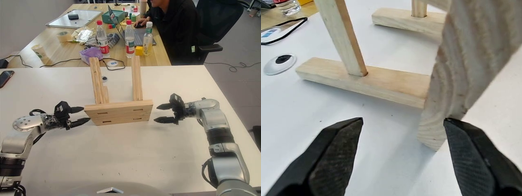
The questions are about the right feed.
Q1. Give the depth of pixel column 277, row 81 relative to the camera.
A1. I'd estimate 25.7 cm.

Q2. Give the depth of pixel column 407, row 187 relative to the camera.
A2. I'd estimate 13.0 cm.

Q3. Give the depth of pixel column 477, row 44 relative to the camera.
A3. I'd estimate 6.9 cm.

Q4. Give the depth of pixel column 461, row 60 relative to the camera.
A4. I'd estimate 7.4 cm.

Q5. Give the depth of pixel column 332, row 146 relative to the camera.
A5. I'd estimate 6.4 cm.

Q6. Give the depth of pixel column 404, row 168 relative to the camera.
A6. I'd estimate 14.1 cm.

